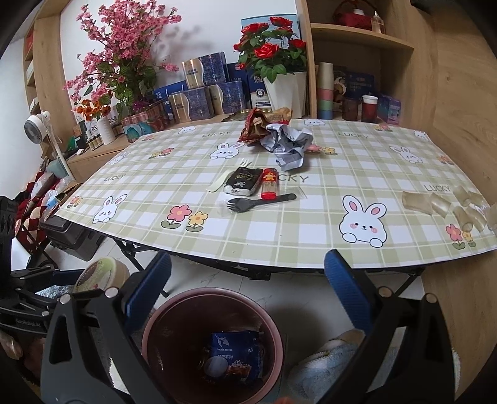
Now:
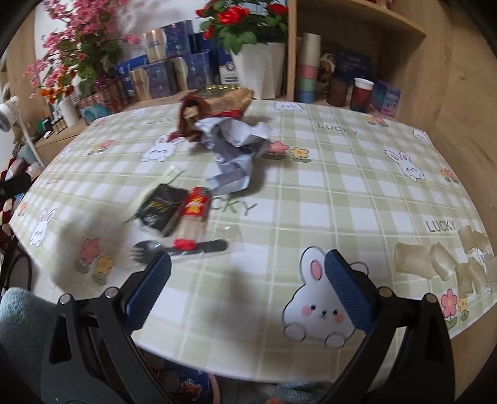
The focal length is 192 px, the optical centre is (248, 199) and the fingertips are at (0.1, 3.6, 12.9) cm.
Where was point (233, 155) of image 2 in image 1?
[290, 147]
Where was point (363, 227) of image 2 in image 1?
[378, 186]
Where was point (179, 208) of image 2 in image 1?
[259, 178]
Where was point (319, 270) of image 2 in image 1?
[355, 206]
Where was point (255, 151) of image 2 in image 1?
[303, 145]
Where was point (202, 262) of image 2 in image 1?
[281, 206]
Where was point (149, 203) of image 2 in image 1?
[236, 176]
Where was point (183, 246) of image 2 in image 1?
[269, 197]
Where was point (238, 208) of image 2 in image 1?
[297, 179]
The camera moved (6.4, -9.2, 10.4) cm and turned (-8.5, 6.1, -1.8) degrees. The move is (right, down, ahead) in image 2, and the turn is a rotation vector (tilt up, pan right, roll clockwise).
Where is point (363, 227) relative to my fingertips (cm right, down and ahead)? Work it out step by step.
Match in image 1: (378, 186)
Lens distortion: too large to triangulate
Estimated depth ~ 19.3 cm
Right of the camera ~ 13.4 cm
Down from the camera ~ 3.2 cm
From the fingertips = (right, down, depth) - fingertips = (13.4, 3.2, 19.3) - (0.1, 3.6, 12.9) = (13.3, -0.4, 6.4) cm
Between the fingers? no
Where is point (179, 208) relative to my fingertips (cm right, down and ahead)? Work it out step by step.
Match in image 1: (259, 178)
Lens distortion: small
Corrected for the turn = (259, 178) rotated by (8.5, -6.1, 1.8) degrees = (240, 149)
Parallax in x = 240 - 179 = 61 px
Pixels from centre = 240 - 248 = -8 px
Depth = (focal length * move right - pixels from centre * move ahead) / parallax = (192 * 6.4 - (-8) * 10.4) / 61 = (1228.8 - (-83.2)) / 61 = 1312 / 61 = 21.5 cm
Right of the camera ~ -8.1 cm
Down from the camera ~ 1.0 cm
From the fingertips = (right, down, depth) - fingertips = (-8.1, 1.0, 21.5) - (0.1, 3.6, 12.9) = (-8.2, -2.6, 8.6) cm
Between the fingers? no
